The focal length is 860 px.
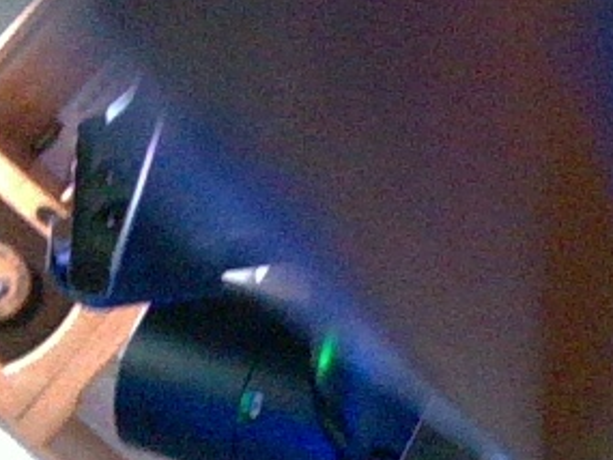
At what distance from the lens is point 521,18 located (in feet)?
0.330

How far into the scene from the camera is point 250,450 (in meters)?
0.284

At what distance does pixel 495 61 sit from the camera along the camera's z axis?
103mm

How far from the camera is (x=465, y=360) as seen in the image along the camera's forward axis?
4.02 inches

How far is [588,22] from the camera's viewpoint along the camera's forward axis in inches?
3.74

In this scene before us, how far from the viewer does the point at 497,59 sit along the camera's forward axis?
10.3cm

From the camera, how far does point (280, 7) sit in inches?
4.89
